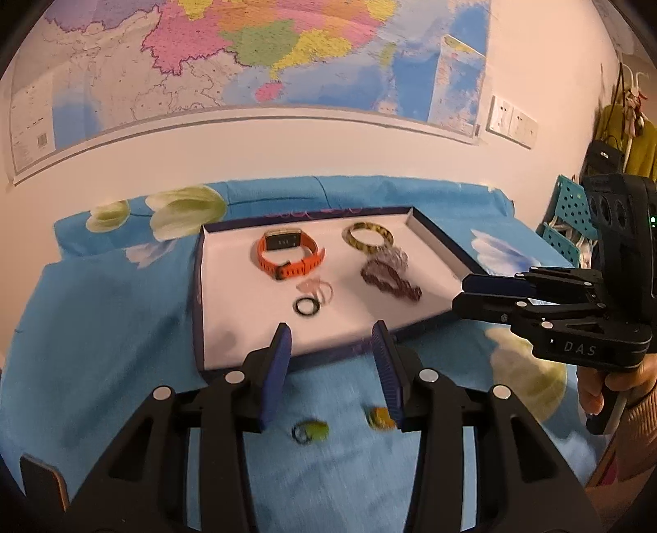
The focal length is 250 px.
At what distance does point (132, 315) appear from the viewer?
18.5cm

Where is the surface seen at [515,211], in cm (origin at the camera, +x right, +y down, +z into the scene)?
(59.1, -16.9, 64.0)

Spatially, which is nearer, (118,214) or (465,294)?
(465,294)

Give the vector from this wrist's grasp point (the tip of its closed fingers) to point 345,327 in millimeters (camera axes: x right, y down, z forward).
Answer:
(13, 21, 86)

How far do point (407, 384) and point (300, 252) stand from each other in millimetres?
229

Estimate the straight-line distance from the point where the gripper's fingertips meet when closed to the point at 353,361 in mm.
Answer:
77

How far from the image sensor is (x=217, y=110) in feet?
0.88

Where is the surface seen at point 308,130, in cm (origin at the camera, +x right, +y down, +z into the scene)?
(-3.3, -19.6, 33.4)

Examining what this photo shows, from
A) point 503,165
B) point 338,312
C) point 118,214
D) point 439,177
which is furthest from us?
point 503,165

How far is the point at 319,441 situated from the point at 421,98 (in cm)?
48.3

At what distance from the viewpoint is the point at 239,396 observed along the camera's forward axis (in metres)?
0.07

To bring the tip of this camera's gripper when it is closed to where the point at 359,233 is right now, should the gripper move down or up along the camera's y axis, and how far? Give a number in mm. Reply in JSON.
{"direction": "up", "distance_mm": 77}

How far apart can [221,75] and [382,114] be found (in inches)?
9.93

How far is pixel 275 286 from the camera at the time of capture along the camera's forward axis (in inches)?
9.61

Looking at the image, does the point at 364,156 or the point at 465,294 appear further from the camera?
the point at 364,156

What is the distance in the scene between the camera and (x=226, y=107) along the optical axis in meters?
0.27

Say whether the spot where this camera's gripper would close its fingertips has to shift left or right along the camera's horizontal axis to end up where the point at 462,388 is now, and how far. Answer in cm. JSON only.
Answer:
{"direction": "right", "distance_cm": 4.5}

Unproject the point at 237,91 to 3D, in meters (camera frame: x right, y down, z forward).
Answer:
(-0.124, -0.230, 0.262)

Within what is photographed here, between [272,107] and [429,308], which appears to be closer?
[429,308]

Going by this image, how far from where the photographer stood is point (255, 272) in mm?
255

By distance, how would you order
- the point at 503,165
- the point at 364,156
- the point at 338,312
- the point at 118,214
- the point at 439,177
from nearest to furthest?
the point at 338,312
the point at 118,214
the point at 364,156
the point at 439,177
the point at 503,165

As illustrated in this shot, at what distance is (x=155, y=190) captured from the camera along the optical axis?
29.6cm

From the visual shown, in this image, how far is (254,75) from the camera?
255 mm

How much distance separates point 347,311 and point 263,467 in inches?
6.05

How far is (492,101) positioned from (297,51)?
1.388 feet

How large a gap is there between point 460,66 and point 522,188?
18.47 inches

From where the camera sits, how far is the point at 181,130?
0.873 feet
